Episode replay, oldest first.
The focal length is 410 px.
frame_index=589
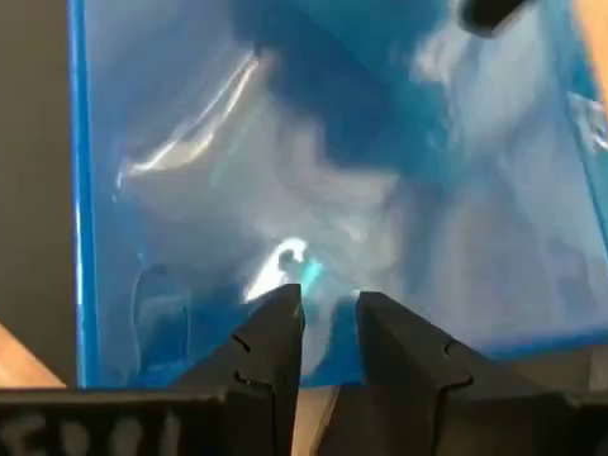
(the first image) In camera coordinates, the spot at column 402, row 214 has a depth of 0.12 metres.
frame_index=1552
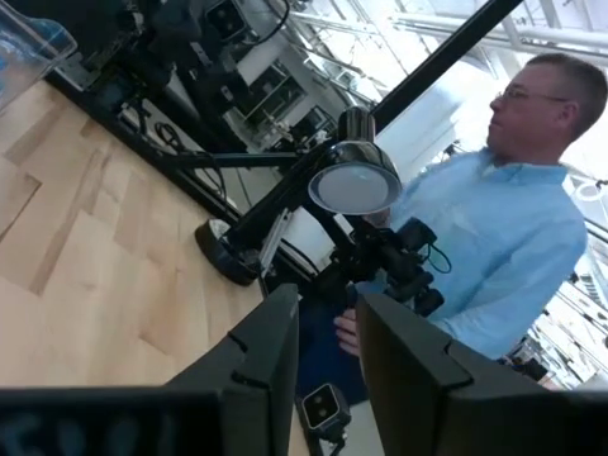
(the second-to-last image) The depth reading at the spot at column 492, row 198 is 0.13 metres.
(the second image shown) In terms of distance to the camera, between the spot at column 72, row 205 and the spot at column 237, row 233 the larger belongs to the spot at column 237, row 233.
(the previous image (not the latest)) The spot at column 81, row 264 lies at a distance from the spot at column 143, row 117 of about 0.04 metres.
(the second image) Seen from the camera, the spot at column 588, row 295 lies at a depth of 4.24 metres.
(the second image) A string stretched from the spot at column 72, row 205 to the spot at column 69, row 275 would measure 0.08 metres.
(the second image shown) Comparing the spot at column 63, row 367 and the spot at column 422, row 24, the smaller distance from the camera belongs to the spot at column 63, row 367.
